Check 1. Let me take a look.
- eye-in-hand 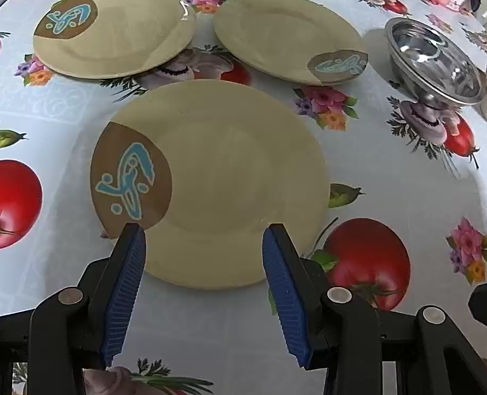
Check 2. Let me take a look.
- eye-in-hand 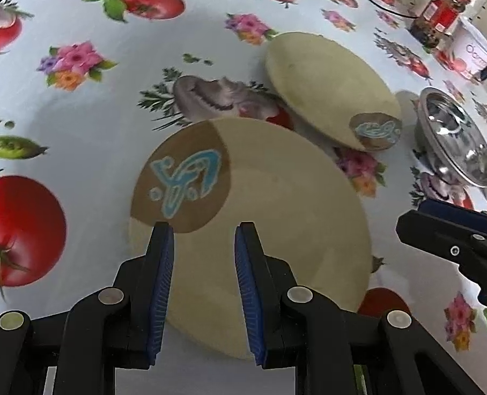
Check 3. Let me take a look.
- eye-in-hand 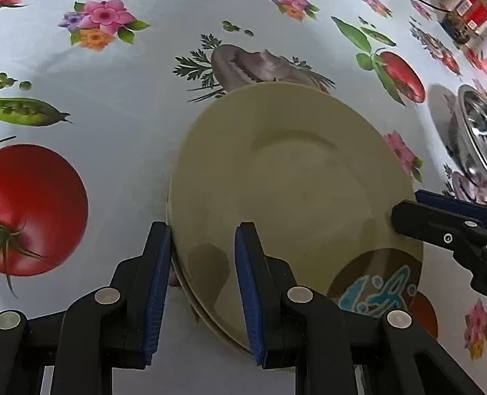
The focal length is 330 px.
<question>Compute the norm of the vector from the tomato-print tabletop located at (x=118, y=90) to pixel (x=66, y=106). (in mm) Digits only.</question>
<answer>32</answer>
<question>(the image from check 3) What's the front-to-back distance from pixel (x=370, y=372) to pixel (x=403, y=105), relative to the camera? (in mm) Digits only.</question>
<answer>207</answer>
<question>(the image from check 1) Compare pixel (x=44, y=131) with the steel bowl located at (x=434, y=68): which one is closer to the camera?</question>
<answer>pixel (x=44, y=131)</answer>
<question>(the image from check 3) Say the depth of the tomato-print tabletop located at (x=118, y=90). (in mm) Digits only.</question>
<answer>172</answer>
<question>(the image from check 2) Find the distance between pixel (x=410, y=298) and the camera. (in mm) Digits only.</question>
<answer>228</answer>
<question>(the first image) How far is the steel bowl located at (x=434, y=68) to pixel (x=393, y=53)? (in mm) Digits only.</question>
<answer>86</answer>
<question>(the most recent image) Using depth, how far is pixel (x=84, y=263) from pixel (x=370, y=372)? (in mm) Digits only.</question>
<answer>123</answer>
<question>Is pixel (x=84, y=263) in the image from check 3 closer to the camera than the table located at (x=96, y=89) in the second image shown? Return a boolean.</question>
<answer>true</answer>
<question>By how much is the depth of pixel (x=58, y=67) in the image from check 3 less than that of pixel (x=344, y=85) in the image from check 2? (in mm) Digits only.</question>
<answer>143</answer>
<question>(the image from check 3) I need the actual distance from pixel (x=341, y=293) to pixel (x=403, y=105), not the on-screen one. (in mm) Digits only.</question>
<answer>208</answer>
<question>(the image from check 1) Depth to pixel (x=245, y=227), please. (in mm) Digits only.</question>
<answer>195</answer>
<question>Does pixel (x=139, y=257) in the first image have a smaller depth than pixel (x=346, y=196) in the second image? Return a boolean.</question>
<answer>true</answer>
